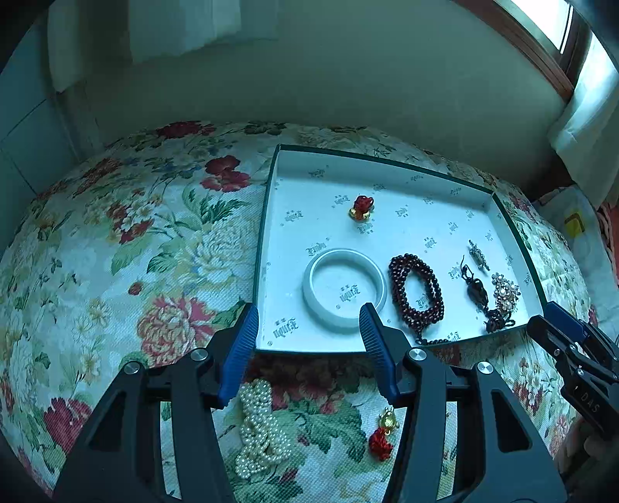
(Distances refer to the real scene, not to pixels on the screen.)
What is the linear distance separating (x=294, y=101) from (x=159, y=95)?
0.907 feet

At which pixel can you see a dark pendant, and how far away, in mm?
(477, 292), 199 mm

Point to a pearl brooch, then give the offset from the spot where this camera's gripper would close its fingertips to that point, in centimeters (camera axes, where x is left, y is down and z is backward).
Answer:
(505, 290), offset (-23.1, 1.3, -7.7)

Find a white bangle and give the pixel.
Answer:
[314,298]

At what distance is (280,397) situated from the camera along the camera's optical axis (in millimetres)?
139

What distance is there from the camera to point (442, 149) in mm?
475

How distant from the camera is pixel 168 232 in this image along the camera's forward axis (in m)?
0.200

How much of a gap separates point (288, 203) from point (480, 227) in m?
0.270

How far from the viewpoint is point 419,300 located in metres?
0.196

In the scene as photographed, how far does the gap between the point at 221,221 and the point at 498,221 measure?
374mm

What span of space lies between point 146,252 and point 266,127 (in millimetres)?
290

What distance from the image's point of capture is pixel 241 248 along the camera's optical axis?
202 millimetres

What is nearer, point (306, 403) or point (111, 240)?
point (306, 403)

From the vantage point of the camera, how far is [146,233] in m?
0.195

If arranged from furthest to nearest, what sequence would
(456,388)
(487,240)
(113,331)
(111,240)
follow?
(487,240), (111,240), (113,331), (456,388)

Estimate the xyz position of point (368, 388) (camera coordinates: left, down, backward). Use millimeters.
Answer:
(-43, 101, -150)

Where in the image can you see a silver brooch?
(479, 255)

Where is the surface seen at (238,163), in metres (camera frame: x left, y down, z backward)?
(0.096, -0.117, -0.297)

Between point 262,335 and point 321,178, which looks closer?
point 262,335

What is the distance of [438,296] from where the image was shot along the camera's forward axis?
0.187 metres

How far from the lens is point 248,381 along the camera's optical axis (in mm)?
142

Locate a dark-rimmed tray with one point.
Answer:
(387, 159)

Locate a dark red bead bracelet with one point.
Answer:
(416, 294)
